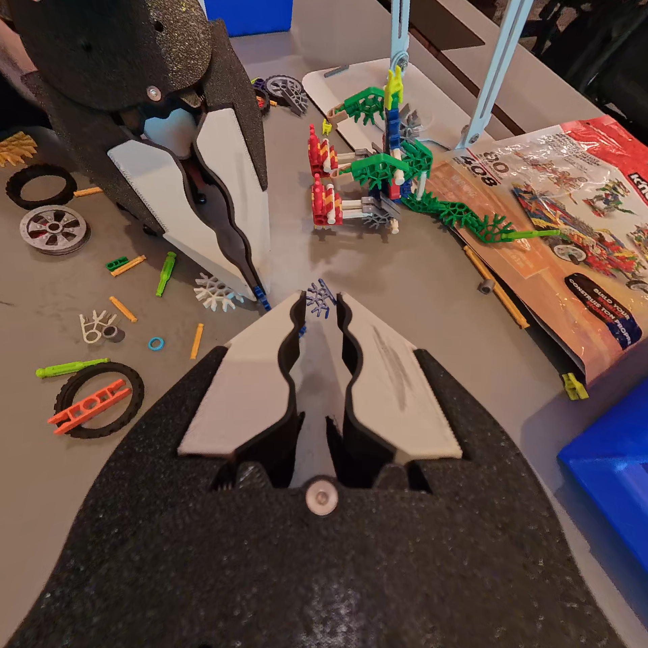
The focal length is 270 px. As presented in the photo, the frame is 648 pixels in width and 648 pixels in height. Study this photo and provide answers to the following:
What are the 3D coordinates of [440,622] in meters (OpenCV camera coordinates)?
(0.016, 0.042, 0.038)

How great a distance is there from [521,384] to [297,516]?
0.22 meters

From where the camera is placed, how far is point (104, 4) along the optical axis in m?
0.11

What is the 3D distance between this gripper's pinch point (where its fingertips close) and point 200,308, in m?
0.10

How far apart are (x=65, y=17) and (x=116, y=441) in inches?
7.87

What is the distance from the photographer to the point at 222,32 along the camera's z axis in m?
0.13

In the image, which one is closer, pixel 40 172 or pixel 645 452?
pixel 645 452

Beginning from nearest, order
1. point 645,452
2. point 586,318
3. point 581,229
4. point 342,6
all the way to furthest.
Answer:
point 645,452
point 586,318
point 581,229
point 342,6

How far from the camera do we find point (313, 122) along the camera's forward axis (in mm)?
298

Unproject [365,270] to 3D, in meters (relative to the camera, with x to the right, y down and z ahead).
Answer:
(0.035, -0.045, 0.230)

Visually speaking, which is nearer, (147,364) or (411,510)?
(411,510)

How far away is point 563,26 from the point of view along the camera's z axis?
176.1 cm

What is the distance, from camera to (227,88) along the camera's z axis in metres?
0.14

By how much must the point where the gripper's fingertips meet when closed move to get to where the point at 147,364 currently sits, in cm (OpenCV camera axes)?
(-11.7, 4.2, 2.7)

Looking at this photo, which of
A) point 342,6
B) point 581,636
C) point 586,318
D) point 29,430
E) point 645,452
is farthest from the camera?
point 342,6

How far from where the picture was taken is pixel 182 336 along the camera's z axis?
0.623ft

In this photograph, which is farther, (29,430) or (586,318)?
(586,318)

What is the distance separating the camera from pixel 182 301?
0.20 metres

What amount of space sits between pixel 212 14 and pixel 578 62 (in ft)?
6.49

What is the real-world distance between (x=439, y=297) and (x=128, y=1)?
9.45 inches

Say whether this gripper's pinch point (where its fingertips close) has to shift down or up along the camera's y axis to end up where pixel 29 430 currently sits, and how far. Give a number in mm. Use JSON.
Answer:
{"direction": "down", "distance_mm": 76}

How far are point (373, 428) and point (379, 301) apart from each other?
0.16 metres

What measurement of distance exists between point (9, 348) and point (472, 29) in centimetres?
70.5

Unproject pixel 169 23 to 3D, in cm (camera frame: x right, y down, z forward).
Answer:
(-6.8, -13.2, 11.9)

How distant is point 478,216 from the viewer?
0.24m

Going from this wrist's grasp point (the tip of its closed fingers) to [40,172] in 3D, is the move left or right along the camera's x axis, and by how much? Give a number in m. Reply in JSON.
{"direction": "left", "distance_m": 0.234}

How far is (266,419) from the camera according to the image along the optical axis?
0.231 feet
